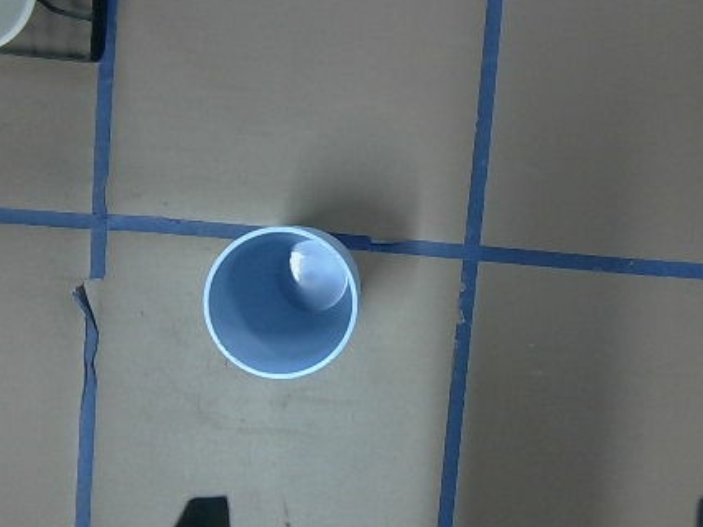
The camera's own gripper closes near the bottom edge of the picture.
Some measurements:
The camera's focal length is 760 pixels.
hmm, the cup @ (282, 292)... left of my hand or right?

left

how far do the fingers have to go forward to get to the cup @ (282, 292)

32.6 centimeters

